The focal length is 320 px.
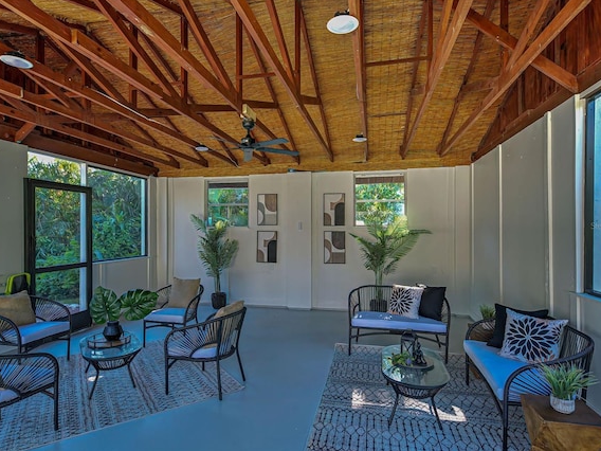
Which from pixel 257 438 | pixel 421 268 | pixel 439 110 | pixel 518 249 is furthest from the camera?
pixel 421 268

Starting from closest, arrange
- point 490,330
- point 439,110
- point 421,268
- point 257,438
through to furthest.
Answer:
point 257,438, point 490,330, point 439,110, point 421,268

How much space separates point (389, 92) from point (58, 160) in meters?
5.31

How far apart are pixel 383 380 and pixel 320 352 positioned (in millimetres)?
1075

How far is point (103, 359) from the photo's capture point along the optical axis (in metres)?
2.98

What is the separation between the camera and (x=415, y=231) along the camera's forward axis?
20.1 feet

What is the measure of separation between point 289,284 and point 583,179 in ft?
16.8

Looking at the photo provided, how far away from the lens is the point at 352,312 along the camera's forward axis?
188 inches

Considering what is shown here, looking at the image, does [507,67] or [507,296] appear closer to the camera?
[507,67]

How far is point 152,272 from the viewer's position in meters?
7.20

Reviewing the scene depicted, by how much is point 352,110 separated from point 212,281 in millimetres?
4700

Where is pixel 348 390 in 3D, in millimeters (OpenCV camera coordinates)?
(485, 1671, 3313)

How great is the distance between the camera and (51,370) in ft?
8.94

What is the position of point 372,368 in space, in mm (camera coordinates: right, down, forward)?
(840, 1672, 3814)

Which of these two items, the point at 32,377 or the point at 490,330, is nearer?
the point at 32,377

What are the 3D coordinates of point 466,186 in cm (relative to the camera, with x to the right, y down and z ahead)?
(314, -73, 627)

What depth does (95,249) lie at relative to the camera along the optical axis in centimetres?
575

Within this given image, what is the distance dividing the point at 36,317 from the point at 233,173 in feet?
14.2

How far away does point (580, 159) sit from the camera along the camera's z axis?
2.91 m

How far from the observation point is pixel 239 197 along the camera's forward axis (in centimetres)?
737

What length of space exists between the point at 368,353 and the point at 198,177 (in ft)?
17.3

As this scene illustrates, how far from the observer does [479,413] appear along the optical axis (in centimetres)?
293

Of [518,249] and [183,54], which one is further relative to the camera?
[518,249]
